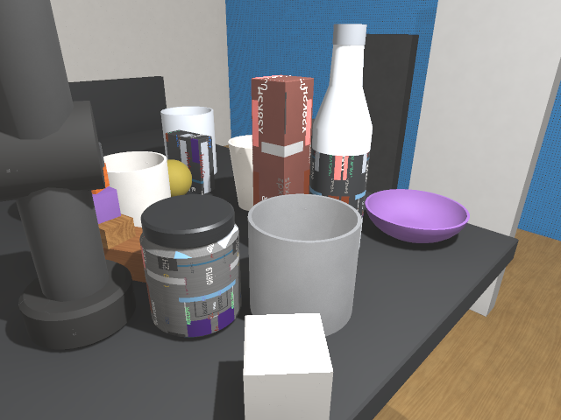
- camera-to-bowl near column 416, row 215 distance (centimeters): 51
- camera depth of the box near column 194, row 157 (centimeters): 57
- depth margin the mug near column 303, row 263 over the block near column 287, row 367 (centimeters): 6
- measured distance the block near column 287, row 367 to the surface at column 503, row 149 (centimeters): 152
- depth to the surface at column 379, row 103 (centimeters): 231
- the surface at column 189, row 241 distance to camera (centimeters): 27
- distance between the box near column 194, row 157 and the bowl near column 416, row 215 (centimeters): 32
